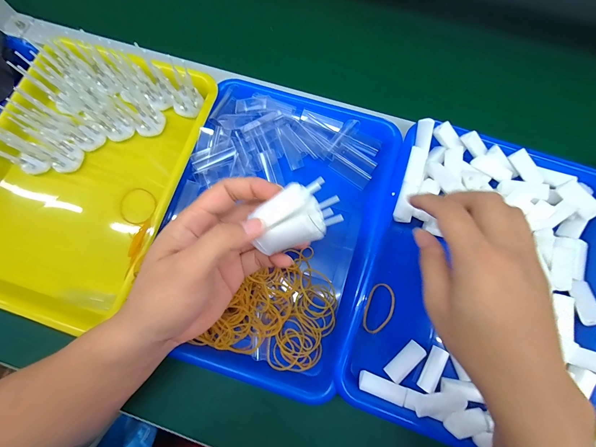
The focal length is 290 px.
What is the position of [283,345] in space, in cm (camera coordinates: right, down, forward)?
(-1.6, 13.4, 31.4)

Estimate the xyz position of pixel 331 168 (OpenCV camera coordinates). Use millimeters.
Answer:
(43, -71, 369)

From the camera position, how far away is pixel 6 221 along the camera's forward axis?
1.214ft

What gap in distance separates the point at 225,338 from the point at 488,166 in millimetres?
359

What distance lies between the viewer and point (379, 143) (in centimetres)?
36.0

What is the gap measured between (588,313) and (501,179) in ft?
0.529

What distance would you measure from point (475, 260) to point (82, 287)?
52.1 centimetres

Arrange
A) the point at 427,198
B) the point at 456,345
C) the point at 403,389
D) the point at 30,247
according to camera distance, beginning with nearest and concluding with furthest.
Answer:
the point at 456,345, the point at 427,198, the point at 403,389, the point at 30,247

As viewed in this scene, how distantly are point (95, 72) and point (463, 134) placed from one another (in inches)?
18.74

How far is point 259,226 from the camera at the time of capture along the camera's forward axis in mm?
222

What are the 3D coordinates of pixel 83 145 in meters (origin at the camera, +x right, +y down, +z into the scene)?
(-0.271, -0.098, 0.362)

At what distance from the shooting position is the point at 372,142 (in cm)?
36.1

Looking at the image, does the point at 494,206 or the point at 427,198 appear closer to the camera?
the point at 494,206

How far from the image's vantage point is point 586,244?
32.2 cm

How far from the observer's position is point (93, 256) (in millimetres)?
446

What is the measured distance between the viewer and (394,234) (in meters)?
0.331

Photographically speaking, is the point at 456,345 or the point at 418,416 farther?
the point at 418,416

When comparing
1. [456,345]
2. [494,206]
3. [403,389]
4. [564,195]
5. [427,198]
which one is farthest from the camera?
[564,195]

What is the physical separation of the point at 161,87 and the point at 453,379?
0.479 meters

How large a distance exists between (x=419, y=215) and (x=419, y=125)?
0.108 meters

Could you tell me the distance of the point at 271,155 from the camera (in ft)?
1.190

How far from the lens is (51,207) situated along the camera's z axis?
39.9 cm

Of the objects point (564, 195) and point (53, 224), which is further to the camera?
point (53, 224)
